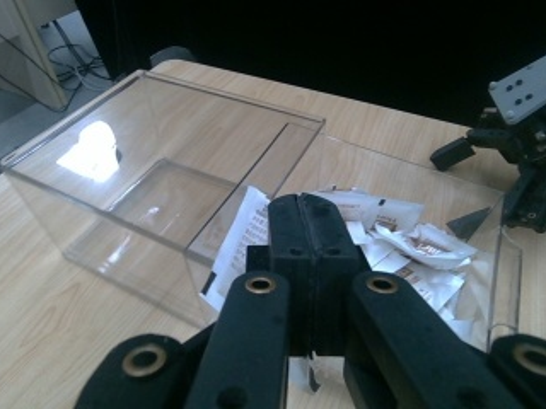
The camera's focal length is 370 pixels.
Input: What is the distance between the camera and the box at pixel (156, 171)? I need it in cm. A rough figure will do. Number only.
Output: 41
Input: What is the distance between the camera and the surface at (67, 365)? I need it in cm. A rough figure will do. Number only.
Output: 27
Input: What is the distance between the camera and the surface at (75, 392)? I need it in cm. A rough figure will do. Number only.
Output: 25
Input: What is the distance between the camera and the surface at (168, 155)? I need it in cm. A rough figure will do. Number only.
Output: 42
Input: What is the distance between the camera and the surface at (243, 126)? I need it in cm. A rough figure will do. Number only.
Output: 34
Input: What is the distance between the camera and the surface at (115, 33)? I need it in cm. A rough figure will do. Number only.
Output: 130
